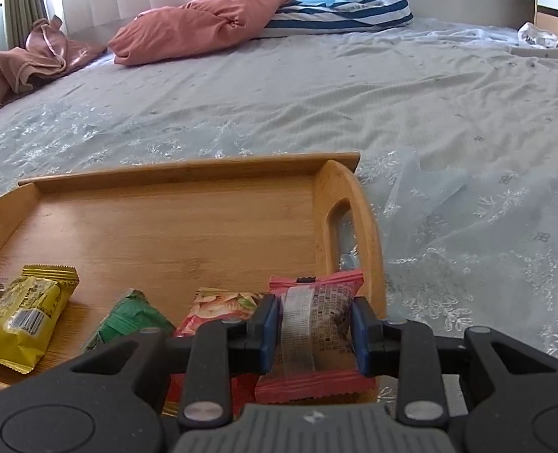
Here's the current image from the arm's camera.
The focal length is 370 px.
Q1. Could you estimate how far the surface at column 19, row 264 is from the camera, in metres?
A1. 0.272

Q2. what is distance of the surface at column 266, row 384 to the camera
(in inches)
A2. 5.0

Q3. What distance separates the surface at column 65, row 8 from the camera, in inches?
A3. 53.7

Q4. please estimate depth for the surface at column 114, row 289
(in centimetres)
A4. 24.2

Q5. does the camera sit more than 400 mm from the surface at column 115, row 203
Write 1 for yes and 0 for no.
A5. 0

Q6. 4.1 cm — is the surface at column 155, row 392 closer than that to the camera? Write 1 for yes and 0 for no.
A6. 0

